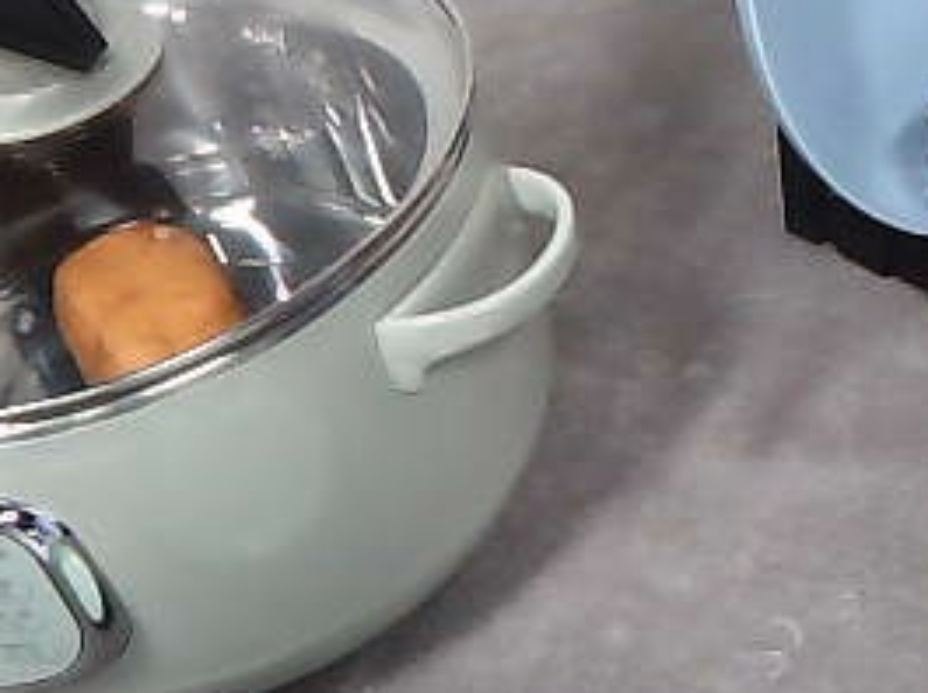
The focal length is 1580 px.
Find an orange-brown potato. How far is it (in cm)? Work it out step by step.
Location: (141, 295)
Edges: (61, 330), (216, 258)
Size in pixels = √((216 − 61)² + (330 − 258)²) = 171 px
Real size ≈ 5.3 cm
Depth = focal length × real size / size in pixels = 1580 × 5.3 / 171 = 49.0 cm
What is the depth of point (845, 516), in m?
0.493
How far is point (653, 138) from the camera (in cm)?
65.7
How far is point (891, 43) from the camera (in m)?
0.539
